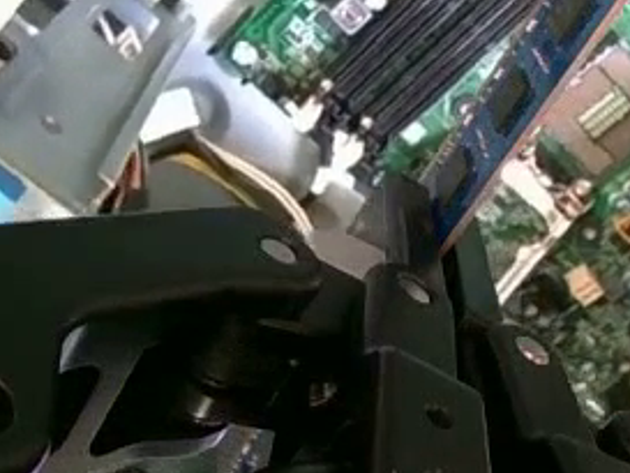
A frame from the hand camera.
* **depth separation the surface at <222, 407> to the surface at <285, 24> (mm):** 221
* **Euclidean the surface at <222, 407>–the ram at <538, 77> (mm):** 68
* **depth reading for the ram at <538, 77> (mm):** 135
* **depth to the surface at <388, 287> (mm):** 116
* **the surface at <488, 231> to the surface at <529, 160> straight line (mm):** 37
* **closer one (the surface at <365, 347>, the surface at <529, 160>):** surface at <365, 347>
